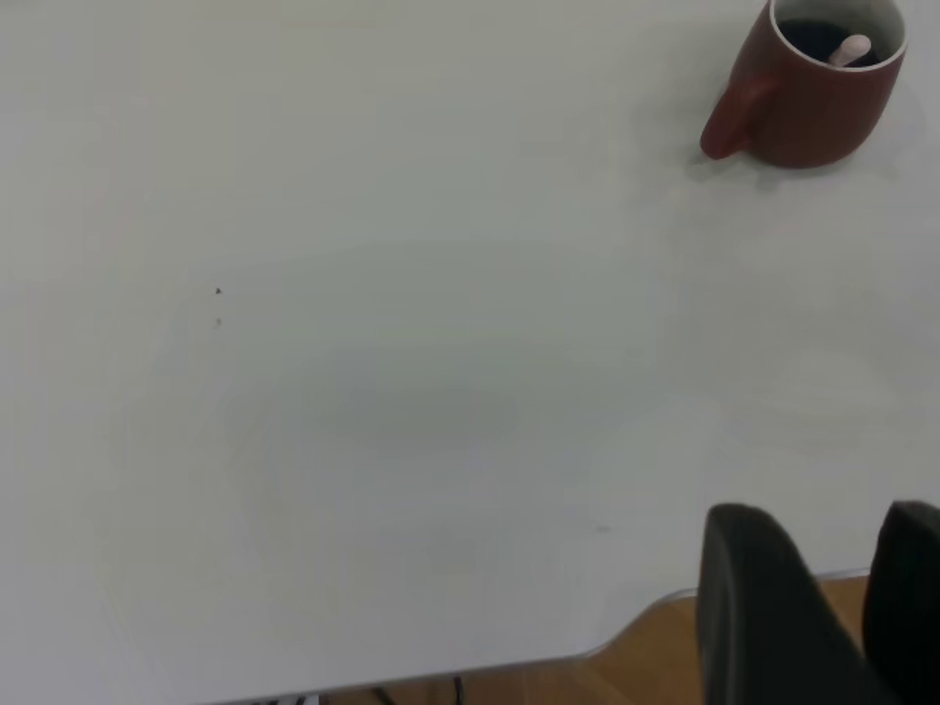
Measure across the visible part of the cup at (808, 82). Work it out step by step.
True size ≈ 8.7 cm
Endpoints: (741, 51), (880, 115)
Size in the image = √((880 - 741)² + (115 - 51)²) = 153 px
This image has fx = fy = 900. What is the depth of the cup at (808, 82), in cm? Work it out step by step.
Distance = focal length · true size / size in the image = 900 · 8.7 / 153 = 51.2 cm
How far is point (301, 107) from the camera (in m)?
0.594
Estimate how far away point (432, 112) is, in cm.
59.1
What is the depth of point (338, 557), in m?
0.461
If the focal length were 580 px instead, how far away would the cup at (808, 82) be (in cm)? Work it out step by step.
Distance = focal length · true size / size in the image = 580 · 8.7 / 153 = 33.0 cm
